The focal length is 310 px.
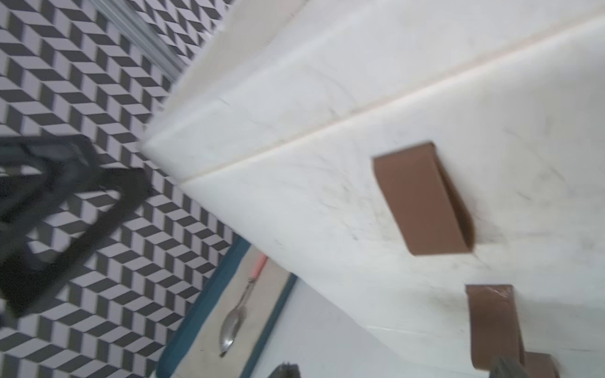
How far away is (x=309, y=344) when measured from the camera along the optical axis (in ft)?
1.112

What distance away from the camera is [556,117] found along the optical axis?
0.189 feet

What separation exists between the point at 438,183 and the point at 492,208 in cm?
2.0

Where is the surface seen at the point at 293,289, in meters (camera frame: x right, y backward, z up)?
(-0.007, -0.408, -0.120)

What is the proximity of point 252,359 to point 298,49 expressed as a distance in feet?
1.204

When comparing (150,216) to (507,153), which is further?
(150,216)

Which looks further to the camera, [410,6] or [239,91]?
[239,91]

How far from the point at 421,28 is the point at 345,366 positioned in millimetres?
302

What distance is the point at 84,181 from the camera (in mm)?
155

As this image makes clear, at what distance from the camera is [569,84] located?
0.173 ft

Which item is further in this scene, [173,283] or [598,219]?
[173,283]

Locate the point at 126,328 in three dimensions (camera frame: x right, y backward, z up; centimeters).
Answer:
(-28.5, -59.3, -21.9)

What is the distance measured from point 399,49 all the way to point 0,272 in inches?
7.92

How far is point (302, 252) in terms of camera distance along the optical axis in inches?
6.13

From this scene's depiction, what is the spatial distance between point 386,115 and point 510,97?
0.029 m

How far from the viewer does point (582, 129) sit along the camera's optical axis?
57 mm

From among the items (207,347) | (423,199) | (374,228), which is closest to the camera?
(423,199)

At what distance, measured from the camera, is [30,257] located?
17.9 centimetres

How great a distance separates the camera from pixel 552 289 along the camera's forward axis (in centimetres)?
9.6

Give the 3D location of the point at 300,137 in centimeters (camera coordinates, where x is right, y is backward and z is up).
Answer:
(0.0, -9.9, 1.5)

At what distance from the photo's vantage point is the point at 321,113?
0.290 feet

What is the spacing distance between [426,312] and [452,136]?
112mm

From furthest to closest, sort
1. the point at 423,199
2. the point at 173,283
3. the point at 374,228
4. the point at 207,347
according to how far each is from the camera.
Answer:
the point at 173,283 > the point at 207,347 > the point at 374,228 > the point at 423,199
